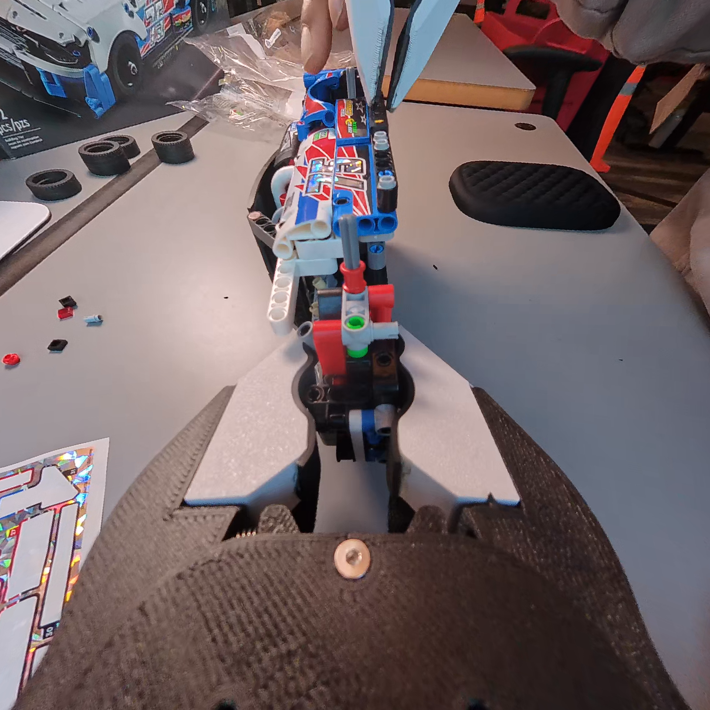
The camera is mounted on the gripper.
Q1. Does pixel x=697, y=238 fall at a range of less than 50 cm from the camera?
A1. yes

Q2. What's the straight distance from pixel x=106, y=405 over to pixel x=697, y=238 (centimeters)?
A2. roughly 49.9 cm

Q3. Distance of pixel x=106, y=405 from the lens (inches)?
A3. roughly 7.1 in

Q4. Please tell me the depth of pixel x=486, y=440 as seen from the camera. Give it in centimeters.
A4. roughly 7.7 cm

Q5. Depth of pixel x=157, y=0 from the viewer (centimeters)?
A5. roughly 39.9 cm

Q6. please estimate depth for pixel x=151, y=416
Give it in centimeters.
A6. roughly 17.9 cm

